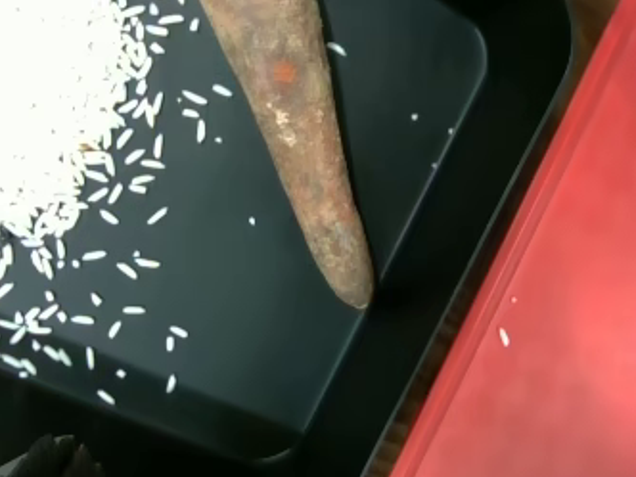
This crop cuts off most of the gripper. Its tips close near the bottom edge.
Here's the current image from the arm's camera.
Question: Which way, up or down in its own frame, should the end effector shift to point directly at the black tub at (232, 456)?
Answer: Down.

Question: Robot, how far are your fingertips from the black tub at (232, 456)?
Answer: ~12.9 cm.

